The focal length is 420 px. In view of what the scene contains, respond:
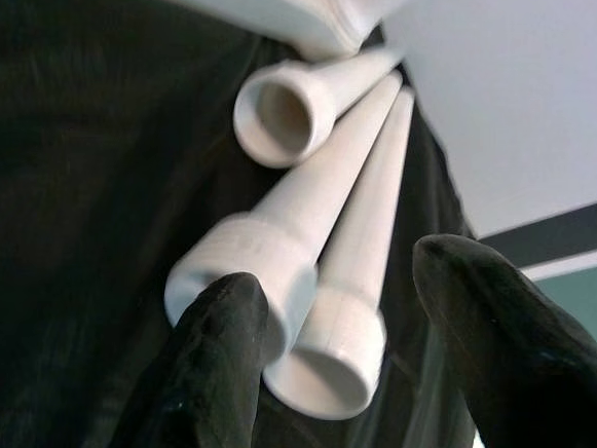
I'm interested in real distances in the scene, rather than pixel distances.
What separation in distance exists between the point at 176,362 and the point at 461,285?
50 millimetres

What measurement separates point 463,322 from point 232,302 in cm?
4.3

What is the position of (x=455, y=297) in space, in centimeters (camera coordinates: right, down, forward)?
(2.9, 1.4, 7.6)

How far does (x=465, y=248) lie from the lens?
82 millimetres

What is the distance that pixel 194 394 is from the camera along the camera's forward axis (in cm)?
6.2

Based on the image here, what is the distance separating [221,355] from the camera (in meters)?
0.070

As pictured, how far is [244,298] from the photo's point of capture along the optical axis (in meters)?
0.084

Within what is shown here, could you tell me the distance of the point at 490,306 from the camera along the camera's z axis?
2.62 inches

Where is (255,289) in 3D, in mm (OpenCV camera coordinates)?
(-9, 14, 92)

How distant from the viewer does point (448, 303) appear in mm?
80

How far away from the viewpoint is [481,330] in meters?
0.068

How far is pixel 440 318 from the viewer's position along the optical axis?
3.36 inches

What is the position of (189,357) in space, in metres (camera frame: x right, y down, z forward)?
(-0.017, 0.021, 0.065)

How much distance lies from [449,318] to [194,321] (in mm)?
48

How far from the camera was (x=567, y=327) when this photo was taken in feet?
0.203
